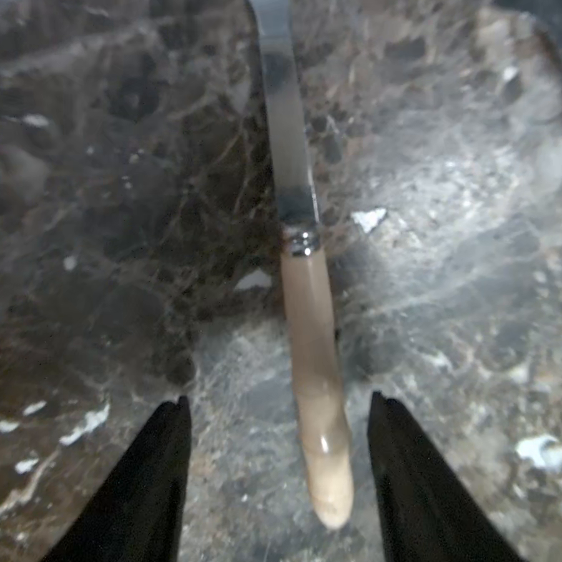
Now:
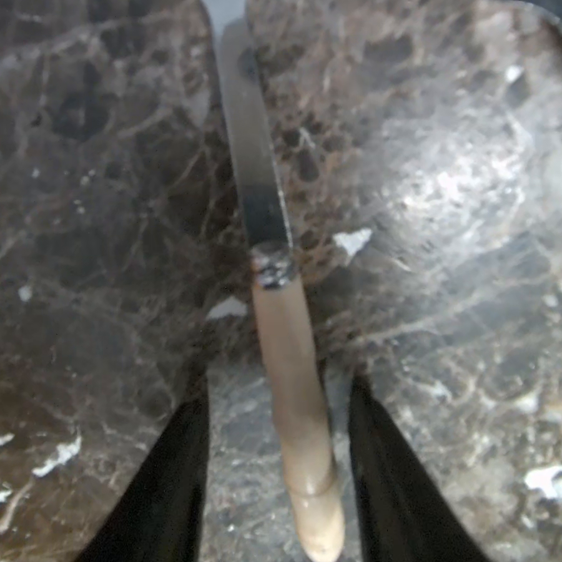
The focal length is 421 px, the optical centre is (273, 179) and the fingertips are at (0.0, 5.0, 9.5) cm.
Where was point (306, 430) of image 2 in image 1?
[324, 390]
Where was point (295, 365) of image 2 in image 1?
[315, 330]
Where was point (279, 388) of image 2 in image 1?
[300, 351]
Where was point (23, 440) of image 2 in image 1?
[54, 408]
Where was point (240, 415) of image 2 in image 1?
[259, 384]
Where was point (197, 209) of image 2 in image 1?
[232, 187]
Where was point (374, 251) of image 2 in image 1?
[386, 229]
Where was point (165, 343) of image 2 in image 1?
[195, 313]
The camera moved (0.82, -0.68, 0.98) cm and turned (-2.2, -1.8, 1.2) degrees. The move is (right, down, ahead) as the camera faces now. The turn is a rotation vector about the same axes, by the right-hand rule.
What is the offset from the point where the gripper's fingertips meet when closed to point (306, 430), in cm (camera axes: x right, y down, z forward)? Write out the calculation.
Same point in image 1: (324, 390)
Lens distortion: small
Without the rotation = (324, 390) rotated by (2.2, 1.8, -1.2) degrees = (341, 370)
Parallax in y = 370 - 430 = -60 px
Pixels from centre = 370 - 179 = 191 px
Depth = (focal length · move down - pixels from centre · move ahead) / parallax = (421 · (-0.68) - 191 · 0.98) / (-60) = (-286.28 - 187.18) / (-60) = -473.46 / (-60) = 7.9 cm
Right of the camera ≈ 0.6 cm
Down from the camera ≈ 4.4 cm
Offset = (right, down, depth) - fingertips = (0.6, 4.4, 7.9) - (0.0, 5.0, 9.5) = (0.6, -0.6, -1.6) cm
Between the fingers? maybe
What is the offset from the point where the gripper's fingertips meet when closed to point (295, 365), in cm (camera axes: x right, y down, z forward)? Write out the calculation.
Same point in image 1: (315, 330)
Lens distortion: small
Without the rotation = (315, 330) rotated by (2.2, 1.8, -1.2) degrees = (331, 311)
Parallax in y = 311 - 365 = -54 px
Pixels from centre = 311 - 179 = 132 px
Depth = (focal length · move down - pixels from centre · move ahead) / parallax = (421 · (-0.68) - 132 · 0.98) / (-54) = (-286.28 - 129.36) / (-54) = -415.64 / (-54) = 7.7 cm
Right of the camera ≈ 0.4 cm
Down from the camera ≈ 3.2 cm
Offset = (right, down, depth) - fingertips = (0.4, 3.2, 7.7) - (0.0, 5.0, 9.5) = (0.4, -1.8, -1.8) cm
Between the fingers? no
